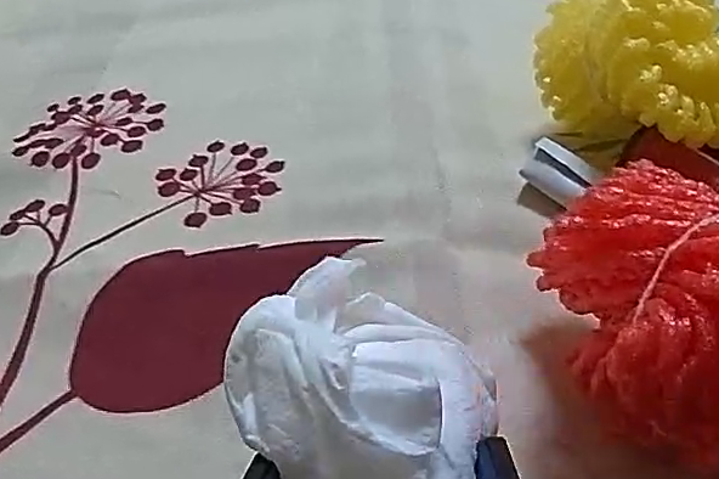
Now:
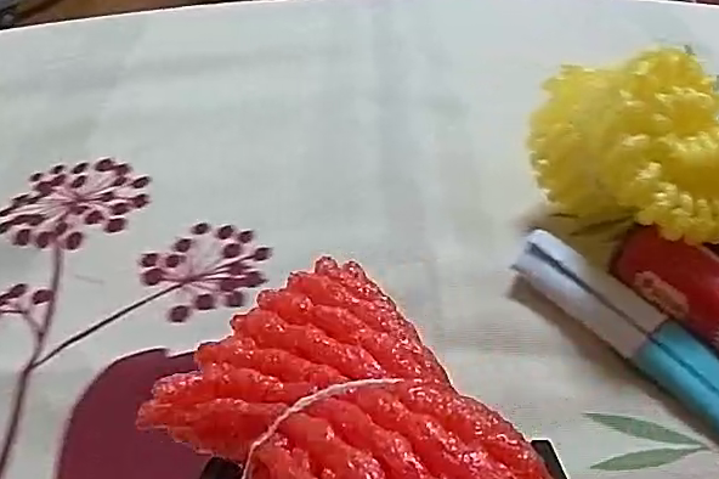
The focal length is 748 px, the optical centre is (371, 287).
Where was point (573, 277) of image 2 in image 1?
[579, 179]
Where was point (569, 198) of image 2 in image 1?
[574, 114]
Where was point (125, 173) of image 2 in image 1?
[141, 101]
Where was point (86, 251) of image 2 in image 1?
[103, 168]
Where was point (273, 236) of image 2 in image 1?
[287, 151]
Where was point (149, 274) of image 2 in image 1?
[166, 186]
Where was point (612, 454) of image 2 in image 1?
hidden
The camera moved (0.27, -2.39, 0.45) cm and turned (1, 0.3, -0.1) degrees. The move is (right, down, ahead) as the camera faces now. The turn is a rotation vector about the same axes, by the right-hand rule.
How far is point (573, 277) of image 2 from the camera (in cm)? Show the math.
Same point in image 1: (579, 179)
Lens distortion: too large to triangulate
Depth ≈ 20.1 cm
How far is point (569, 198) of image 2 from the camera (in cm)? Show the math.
Same point in image 1: (574, 114)
Lens distortion: too large to triangulate
Depth ≈ 21.4 cm
